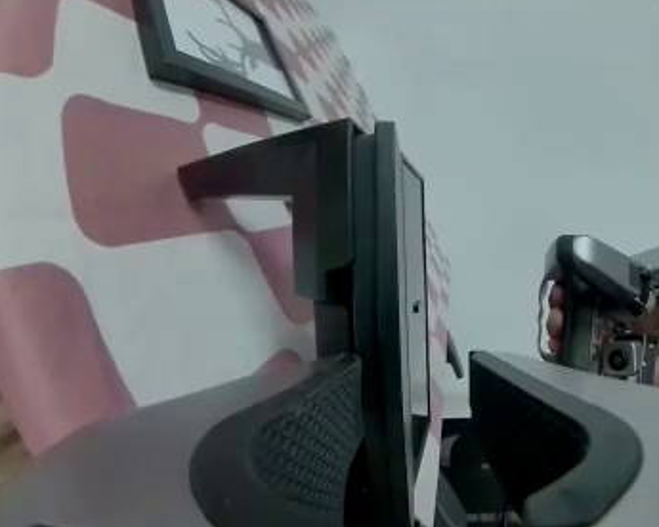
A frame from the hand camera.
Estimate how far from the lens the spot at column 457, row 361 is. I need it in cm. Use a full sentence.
Measured from the camera, the spot at column 457, row 361 is 89.9 centimeters away.
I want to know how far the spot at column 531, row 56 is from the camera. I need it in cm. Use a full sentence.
Looking through the camera, the spot at column 531, row 56 is about 65.4 centimeters away.
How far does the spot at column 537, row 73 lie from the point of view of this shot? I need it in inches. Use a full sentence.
In this image, the depth of the spot at column 537, row 73 is roughly 26.1 inches.
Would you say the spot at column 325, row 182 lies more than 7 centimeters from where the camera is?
Yes
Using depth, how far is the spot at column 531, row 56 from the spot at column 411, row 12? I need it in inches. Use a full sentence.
As the crow flies, the spot at column 531, row 56 to the spot at column 411, row 12 is 19.0 inches.
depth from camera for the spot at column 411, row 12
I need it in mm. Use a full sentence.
The spot at column 411, row 12 sits 789 millimeters from the camera.
